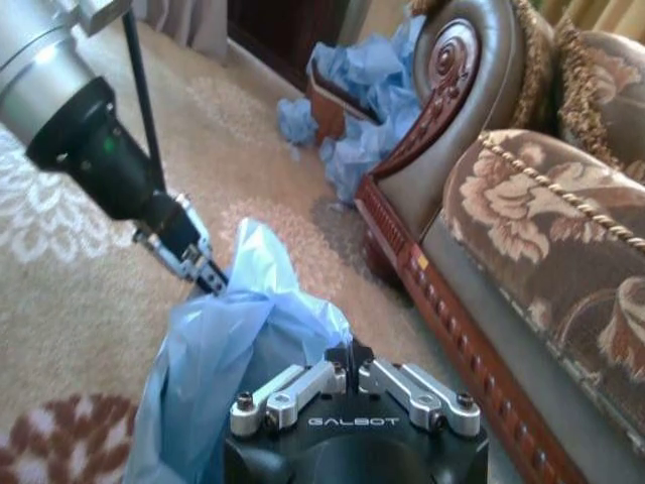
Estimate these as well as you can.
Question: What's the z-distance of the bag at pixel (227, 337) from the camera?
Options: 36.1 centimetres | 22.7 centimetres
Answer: 22.7 centimetres

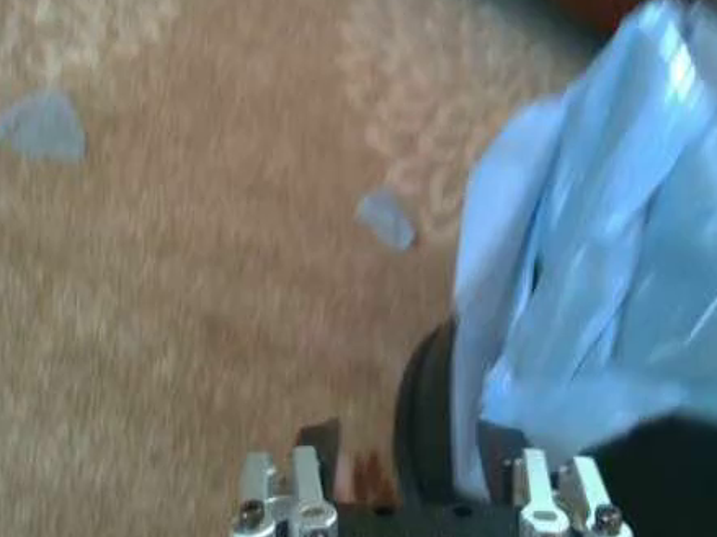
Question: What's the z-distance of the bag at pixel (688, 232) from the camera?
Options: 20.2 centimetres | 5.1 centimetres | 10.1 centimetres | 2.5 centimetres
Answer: 20.2 centimetres

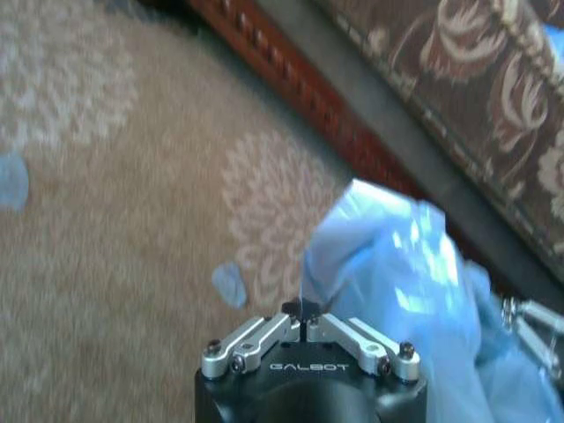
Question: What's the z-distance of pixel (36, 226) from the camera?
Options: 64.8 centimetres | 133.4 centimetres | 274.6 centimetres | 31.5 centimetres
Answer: 31.5 centimetres

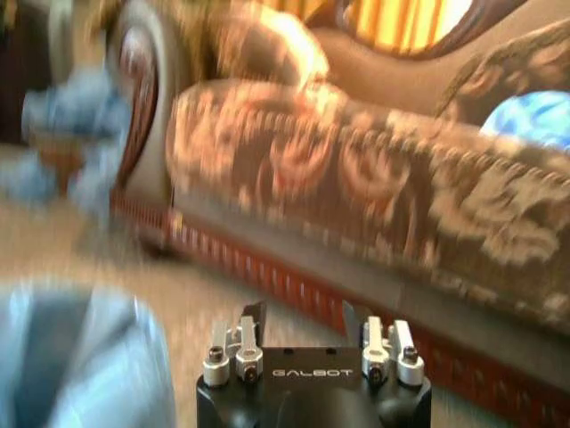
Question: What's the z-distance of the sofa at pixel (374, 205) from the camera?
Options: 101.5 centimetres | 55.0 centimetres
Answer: 55.0 centimetres

